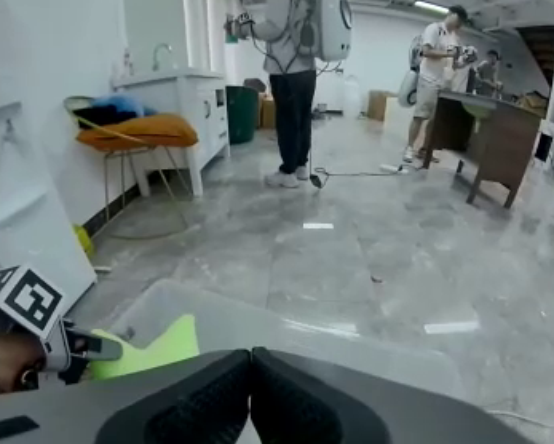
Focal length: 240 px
Point 288,312 lies at roughly 819 millimeters from the camera.
Between point 174,249 and point 366,203, the one more in the foreground is point 174,249.
In this photo, of point 211,229 and the pillow @ 171,345, the more distant one is point 211,229.
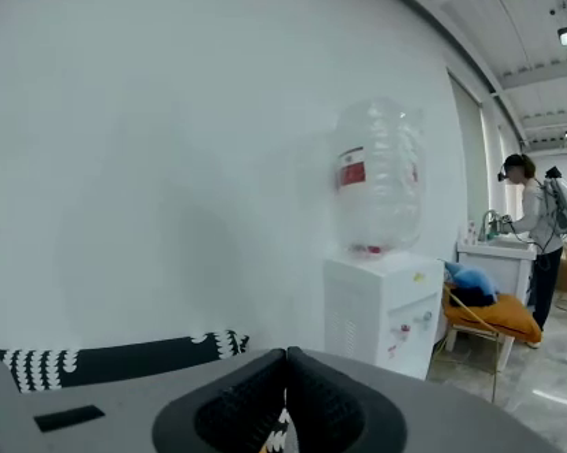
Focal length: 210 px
Point 296,305 lies at roughly 691 millimeters from the camera.
Between point 136,144 and point 311,101, the one more in the foreground is point 136,144.
In this photo, of point 202,268 and point 447,86, the more distant one is point 447,86.
